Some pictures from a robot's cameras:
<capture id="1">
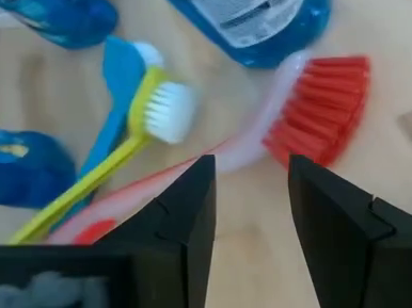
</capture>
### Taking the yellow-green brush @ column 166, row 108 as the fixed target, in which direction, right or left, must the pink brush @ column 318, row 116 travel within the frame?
left

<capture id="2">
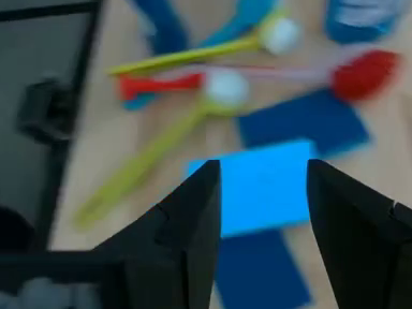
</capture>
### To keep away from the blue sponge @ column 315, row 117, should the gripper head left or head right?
left

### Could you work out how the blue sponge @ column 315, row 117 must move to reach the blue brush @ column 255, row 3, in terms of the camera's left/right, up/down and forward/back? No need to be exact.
2 inches to the left, then 5 inches up, then 2 inches forward

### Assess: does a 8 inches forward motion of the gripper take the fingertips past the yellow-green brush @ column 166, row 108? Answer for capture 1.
yes

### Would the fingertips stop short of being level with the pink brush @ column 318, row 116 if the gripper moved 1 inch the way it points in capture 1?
yes

